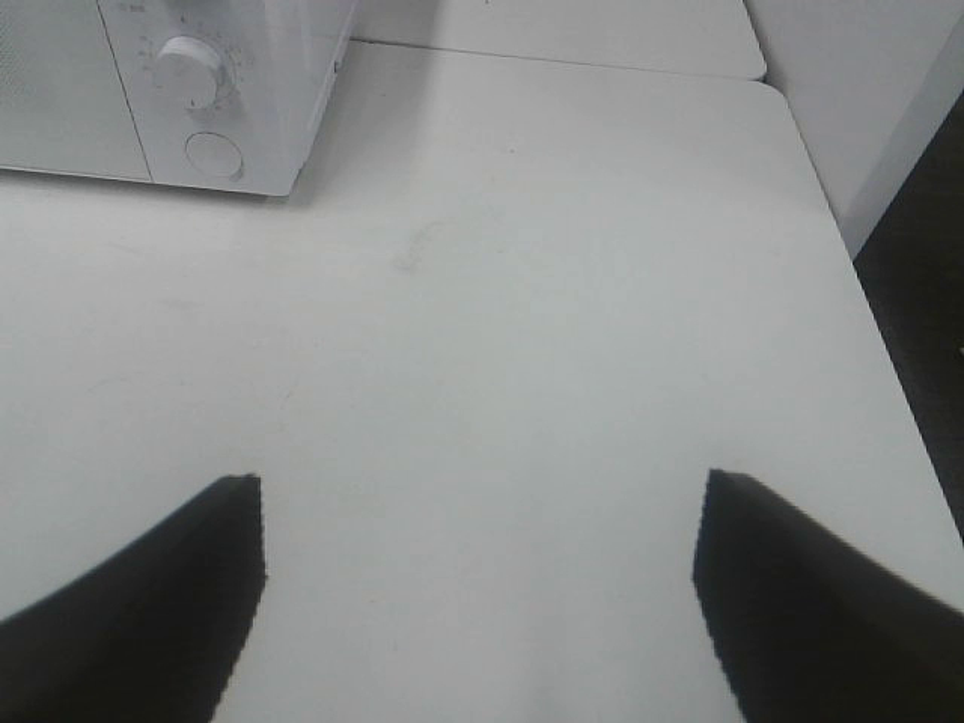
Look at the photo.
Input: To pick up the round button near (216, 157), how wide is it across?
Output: 3.4 centimeters
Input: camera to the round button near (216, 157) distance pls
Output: 47.7 centimeters
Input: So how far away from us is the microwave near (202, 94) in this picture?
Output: 42.7 centimeters
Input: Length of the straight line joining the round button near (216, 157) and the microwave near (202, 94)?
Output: 5.6 centimeters
